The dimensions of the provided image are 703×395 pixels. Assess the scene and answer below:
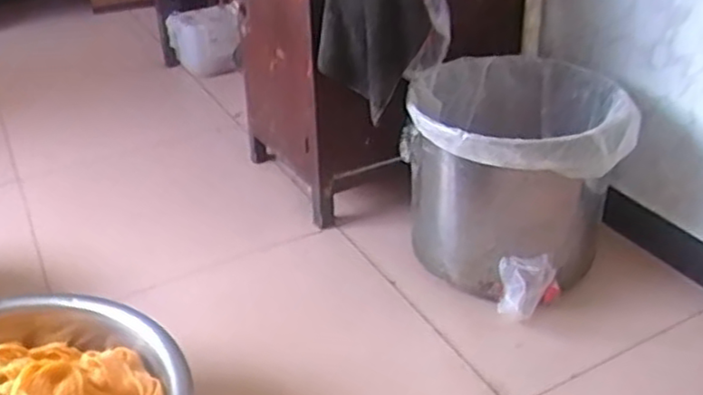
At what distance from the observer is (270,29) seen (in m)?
1.47

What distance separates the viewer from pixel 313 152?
58.73 inches

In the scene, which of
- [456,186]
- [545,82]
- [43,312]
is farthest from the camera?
[545,82]

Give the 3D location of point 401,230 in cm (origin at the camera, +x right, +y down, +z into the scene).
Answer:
(10.8, 7.1, 147.4)

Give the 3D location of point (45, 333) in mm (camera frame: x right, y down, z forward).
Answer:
(-498, 222, 1119)

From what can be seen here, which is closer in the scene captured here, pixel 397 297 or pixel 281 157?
pixel 397 297

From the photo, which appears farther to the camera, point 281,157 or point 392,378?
point 281,157

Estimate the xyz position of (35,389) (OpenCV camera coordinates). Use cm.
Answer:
(-40.9, 24.8, 88.9)

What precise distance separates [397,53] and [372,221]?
440 millimetres

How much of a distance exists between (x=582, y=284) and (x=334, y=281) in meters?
0.49

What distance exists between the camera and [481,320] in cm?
130.2

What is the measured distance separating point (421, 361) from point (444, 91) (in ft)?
1.92

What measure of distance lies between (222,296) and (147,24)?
5.335ft

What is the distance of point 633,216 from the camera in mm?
1503

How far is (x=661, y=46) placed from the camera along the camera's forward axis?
4.306ft

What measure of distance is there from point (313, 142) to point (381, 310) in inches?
15.17

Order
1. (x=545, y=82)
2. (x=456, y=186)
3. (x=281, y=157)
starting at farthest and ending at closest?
1. (x=281, y=157)
2. (x=545, y=82)
3. (x=456, y=186)

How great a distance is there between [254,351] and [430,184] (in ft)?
1.55

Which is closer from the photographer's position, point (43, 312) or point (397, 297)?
point (43, 312)

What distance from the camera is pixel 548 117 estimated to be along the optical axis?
1396 millimetres

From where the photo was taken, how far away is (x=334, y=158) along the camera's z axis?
1478mm

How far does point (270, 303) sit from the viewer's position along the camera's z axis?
55.97 inches

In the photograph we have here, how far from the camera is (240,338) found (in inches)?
53.77
